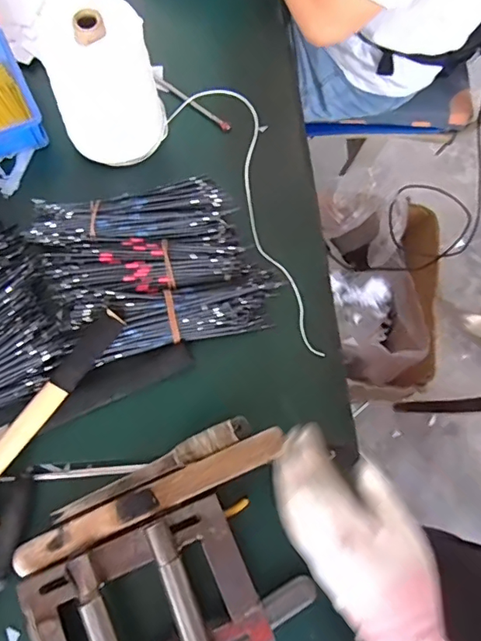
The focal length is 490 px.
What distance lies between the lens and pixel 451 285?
57.39 inches

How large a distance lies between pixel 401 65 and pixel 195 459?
0.72 meters

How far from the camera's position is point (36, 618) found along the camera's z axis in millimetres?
458

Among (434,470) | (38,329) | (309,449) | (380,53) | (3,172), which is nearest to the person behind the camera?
(309,449)

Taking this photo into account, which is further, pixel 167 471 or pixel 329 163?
pixel 329 163

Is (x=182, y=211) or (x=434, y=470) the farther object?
(x=434, y=470)

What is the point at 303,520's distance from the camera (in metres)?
0.43

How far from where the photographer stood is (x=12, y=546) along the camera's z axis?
482mm

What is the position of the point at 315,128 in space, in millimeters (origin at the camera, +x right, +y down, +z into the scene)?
(148, -383, 965)

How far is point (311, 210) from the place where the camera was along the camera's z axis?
587 mm

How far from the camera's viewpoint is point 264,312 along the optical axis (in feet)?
1.81

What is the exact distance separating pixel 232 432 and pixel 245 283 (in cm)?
15.7

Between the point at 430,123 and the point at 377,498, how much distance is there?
0.81m

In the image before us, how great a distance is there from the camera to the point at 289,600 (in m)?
0.50

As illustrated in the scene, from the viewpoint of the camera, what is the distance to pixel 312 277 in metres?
0.57

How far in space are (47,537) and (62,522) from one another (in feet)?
0.06

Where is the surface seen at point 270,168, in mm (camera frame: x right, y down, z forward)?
(37, -187, 593)

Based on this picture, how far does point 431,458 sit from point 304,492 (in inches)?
37.44

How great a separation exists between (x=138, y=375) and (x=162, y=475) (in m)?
0.10

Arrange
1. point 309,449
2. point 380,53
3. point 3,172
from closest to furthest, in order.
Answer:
point 309,449, point 3,172, point 380,53

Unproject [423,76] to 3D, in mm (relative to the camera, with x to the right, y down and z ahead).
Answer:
(319, -428, 851)

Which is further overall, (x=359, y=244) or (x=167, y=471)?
(x=359, y=244)

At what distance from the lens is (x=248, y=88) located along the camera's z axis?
0.60 meters
